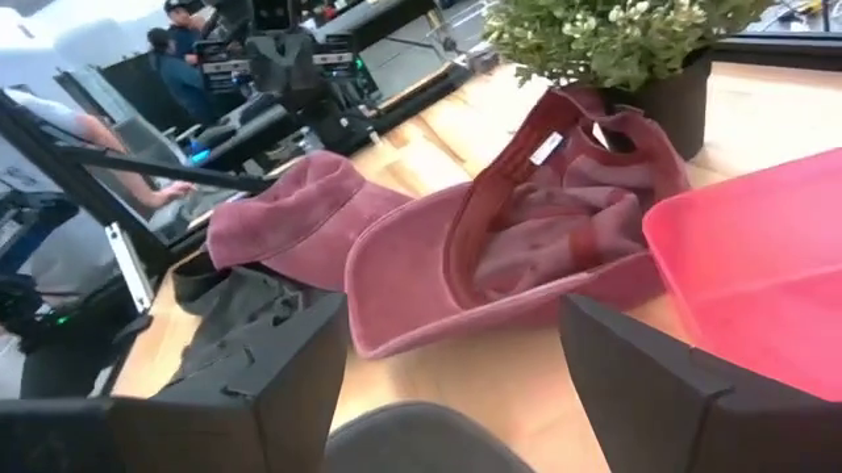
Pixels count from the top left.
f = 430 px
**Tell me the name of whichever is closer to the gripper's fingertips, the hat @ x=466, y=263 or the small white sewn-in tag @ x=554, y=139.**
the hat

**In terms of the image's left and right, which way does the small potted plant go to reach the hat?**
left

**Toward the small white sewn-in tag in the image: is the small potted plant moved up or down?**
down

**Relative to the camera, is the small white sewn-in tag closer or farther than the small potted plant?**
farther

